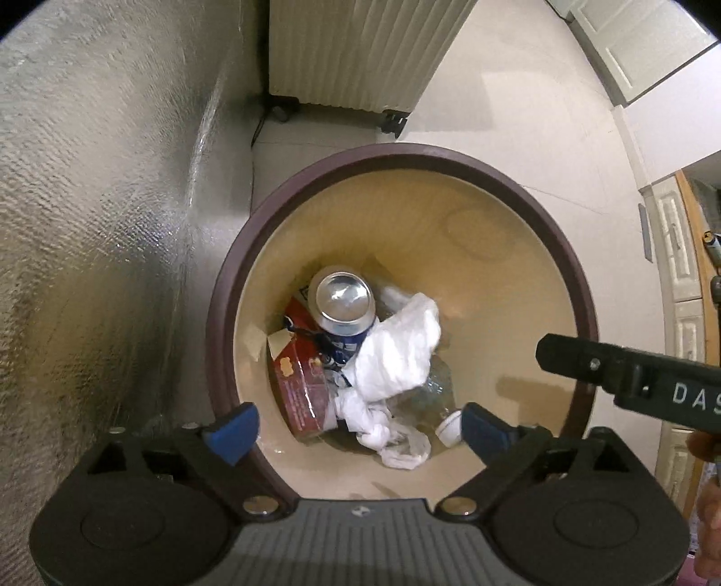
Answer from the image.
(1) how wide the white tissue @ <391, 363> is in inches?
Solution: 3.5 inches
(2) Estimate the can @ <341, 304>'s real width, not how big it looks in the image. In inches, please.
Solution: 2.1 inches
